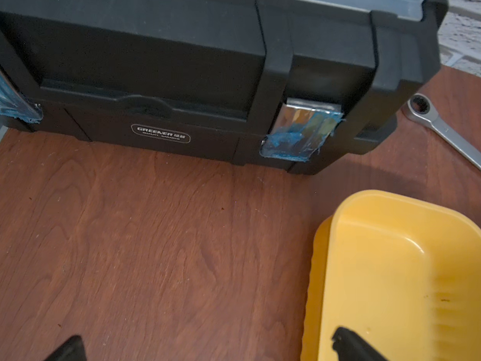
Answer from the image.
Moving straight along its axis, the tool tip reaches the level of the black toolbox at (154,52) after 129mm.
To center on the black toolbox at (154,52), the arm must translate left.
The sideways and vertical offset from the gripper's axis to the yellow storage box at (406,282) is 217mm right and 133mm down.
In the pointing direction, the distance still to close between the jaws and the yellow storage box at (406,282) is 156mm.
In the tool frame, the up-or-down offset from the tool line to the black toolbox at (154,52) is 86mm up.
